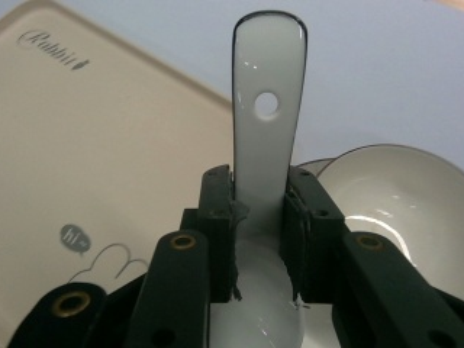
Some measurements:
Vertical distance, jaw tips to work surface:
154mm
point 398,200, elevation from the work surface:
40mm
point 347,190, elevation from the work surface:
41mm
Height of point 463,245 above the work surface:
53mm
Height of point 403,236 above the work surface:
30mm
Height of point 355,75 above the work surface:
0mm
